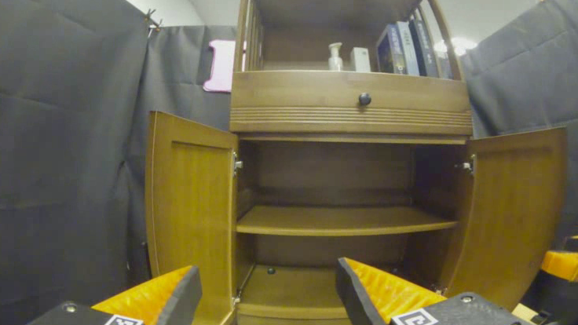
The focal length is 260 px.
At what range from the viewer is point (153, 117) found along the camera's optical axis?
27.8cm

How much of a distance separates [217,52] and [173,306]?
141.4cm

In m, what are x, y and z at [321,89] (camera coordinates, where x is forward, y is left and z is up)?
(0.562, -0.079, 0.192)

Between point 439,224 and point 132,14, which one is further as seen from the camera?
point 132,14

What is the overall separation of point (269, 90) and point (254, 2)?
0.50 m

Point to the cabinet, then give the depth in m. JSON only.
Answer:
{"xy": [351, 103], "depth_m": 0.556}

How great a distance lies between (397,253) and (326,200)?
438 mm

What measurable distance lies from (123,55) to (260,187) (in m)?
1.04

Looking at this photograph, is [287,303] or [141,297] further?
[287,303]

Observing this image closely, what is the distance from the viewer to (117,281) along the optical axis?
33.26 inches

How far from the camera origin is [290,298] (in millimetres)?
688

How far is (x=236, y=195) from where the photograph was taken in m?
0.60

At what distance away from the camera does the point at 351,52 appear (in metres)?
0.85

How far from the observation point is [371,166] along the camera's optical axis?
0.97 m

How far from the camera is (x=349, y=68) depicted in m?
0.93

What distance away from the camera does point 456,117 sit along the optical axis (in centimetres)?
53.2

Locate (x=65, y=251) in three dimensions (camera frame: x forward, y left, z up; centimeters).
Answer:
(61.5, 83.8, -42.2)

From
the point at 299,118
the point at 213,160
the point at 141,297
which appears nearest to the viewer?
the point at 141,297
